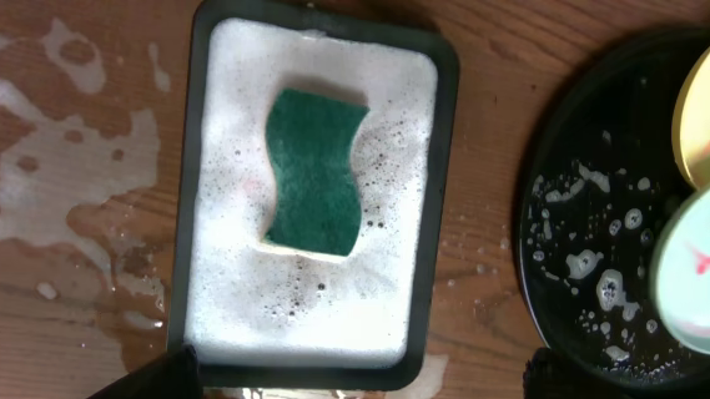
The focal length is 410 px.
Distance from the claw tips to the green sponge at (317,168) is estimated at 21.3 centimetres.
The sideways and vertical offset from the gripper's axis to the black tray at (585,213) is 20.2 centimetres right and 8.0 centimetres down.
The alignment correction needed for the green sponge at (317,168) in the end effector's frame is 3.3 centimetres left and 2.0 centimetres down.
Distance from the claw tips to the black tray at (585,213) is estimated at 34.1 centimetres.
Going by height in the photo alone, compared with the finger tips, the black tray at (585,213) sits higher.
